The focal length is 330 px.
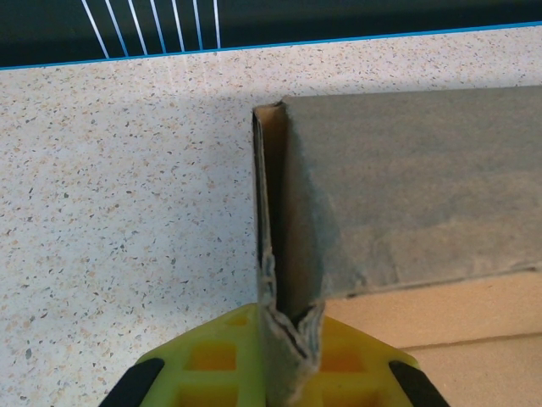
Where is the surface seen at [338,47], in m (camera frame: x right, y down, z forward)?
(0.069, -0.159, 0.336)

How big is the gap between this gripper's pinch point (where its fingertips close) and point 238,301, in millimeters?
125

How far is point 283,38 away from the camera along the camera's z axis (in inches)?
13.69

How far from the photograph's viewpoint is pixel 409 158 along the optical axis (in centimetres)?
8.2

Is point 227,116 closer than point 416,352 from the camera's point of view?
No

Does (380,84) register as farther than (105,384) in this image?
Yes

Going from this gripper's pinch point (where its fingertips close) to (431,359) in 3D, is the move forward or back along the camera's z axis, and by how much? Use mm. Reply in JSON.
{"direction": "forward", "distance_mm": 94}

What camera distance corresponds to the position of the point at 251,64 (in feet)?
1.033

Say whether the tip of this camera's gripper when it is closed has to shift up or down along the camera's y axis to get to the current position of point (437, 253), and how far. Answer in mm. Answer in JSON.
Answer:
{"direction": "up", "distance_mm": 24}

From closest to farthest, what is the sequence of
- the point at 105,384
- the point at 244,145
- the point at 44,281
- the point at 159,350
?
the point at 159,350 → the point at 105,384 → the point at 44,281 → the point at 244,145

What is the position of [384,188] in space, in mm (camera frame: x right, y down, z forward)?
(25, -3, 74)

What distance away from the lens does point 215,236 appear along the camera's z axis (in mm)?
232

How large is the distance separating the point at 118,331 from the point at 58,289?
0.162 feet

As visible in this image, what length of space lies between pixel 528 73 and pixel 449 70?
85mm

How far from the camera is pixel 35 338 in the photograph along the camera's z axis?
0.638 feet

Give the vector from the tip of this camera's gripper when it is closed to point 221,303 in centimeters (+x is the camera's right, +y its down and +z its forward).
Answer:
(-3.3, 3.0, 11.8)

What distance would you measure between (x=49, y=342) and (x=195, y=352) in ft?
0.590

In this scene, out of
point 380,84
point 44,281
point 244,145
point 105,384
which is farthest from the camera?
point 380,84

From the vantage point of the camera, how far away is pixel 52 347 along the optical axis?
19.3cm

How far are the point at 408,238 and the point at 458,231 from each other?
0.037 ft

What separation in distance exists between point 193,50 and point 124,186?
0.172 meters

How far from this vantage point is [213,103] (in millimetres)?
290

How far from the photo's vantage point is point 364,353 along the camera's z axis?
0.213 ft

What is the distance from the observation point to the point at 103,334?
19.8 centimetres

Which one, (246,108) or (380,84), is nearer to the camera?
(246,108)

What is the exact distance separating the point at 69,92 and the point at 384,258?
1.035ft

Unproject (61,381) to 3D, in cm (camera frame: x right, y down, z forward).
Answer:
(-11.9, 10.1, 18.6)
